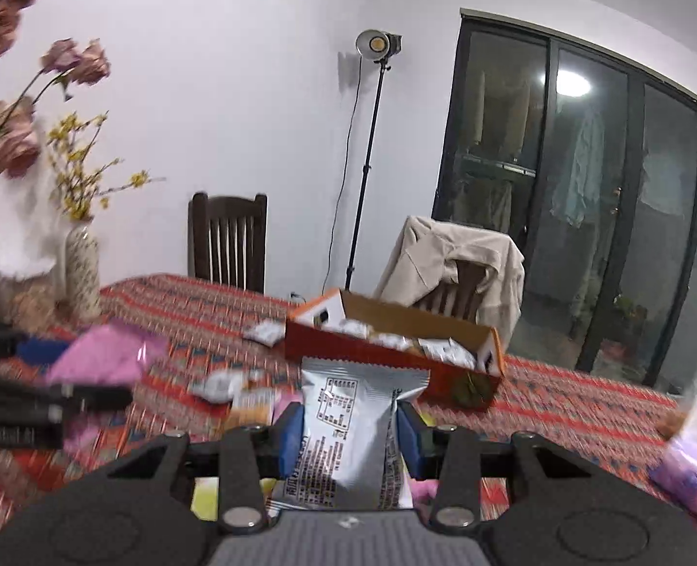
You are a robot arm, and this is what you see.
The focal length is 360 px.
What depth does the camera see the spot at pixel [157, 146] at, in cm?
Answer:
79.5 cm.
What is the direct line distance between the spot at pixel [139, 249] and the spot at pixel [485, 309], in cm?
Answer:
116.9 cm.
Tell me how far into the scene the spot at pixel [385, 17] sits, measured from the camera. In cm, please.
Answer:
174.0 cm.
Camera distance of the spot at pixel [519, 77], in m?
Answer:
1.747 m.
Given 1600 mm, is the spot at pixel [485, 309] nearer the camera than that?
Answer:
Yes.
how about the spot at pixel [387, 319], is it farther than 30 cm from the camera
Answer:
Yes.
